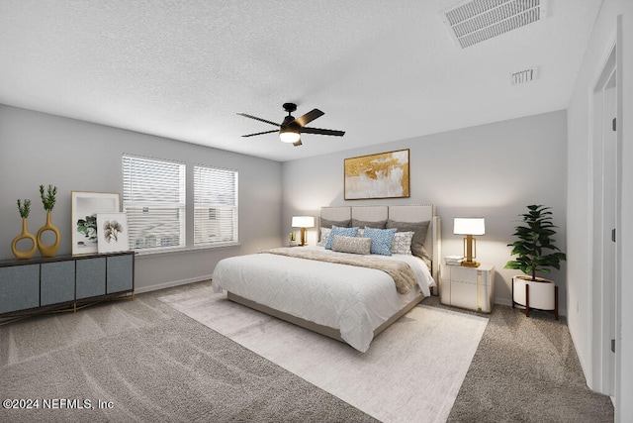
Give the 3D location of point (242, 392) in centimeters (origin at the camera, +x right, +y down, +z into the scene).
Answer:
(-53, 131, 189)

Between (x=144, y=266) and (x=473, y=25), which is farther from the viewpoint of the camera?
(x=144, y=266)

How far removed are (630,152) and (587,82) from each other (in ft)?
4.78

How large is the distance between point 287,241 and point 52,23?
5.21 m

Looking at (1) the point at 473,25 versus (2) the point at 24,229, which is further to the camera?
(2) the point at 24,229

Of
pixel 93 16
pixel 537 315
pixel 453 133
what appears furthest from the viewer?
pixel 453 133

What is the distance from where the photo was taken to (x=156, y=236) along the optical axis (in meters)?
4.51

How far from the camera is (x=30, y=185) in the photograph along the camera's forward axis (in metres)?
3.35

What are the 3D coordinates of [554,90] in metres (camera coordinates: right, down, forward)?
(2.59, -1.31, 2.84)

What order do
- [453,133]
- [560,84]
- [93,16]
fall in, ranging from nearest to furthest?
[93,16] → [560,84] → [453,133]

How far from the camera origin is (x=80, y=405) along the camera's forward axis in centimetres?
177

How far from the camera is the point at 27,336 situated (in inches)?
107

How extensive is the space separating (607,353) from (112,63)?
14.7 feet

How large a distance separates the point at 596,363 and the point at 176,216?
5.49m

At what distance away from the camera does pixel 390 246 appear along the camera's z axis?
4.04 m

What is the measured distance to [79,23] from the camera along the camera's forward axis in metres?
1.84

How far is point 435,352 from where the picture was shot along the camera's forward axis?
2438 mm

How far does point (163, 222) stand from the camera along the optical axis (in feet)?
15.1

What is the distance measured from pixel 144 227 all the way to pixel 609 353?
5.58m

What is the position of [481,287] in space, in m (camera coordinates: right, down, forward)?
(2.11, 0.98, 3.35)

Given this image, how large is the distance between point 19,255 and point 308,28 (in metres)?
4.10

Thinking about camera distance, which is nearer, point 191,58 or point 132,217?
point 191,58

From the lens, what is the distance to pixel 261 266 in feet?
10.7
